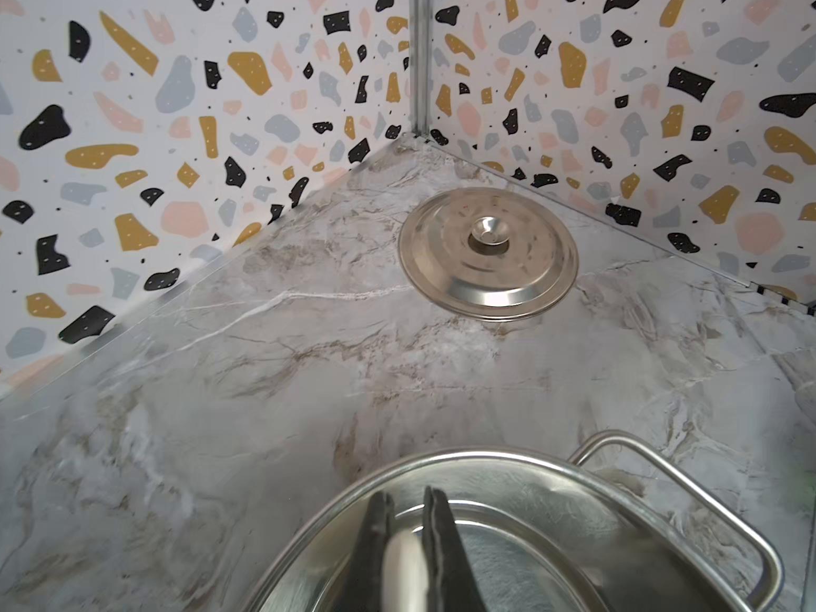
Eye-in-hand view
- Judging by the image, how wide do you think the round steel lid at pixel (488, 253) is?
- 259 mm
